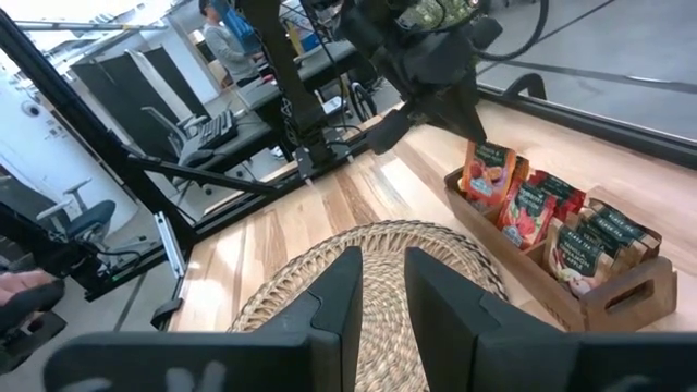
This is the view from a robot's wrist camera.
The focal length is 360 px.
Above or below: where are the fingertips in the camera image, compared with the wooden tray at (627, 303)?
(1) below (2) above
2
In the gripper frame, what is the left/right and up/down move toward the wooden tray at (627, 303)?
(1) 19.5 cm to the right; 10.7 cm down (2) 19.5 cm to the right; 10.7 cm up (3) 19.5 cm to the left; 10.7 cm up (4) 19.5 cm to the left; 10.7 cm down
1
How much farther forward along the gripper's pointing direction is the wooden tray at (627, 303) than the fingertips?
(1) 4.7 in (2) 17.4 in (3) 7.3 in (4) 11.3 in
1
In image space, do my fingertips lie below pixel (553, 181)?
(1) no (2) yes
2
